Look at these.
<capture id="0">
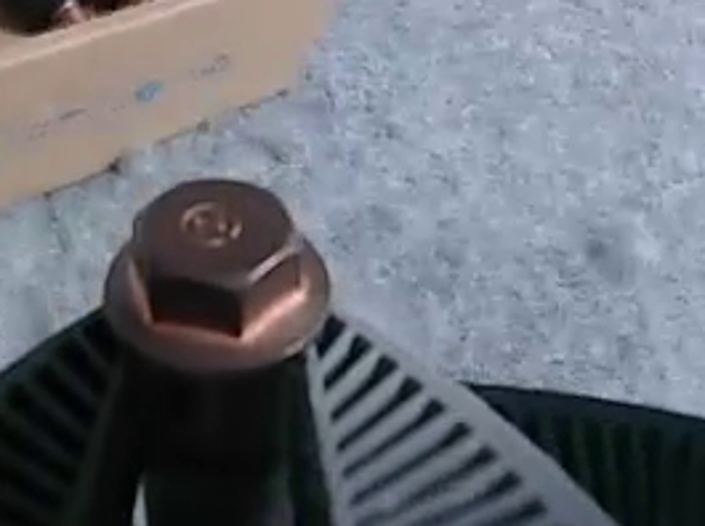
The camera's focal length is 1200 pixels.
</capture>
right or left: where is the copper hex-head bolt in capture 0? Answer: Left
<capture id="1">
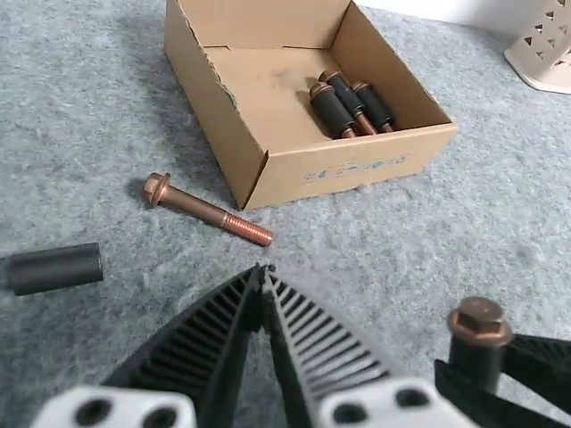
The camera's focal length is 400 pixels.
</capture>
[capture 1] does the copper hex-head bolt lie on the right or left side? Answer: Right
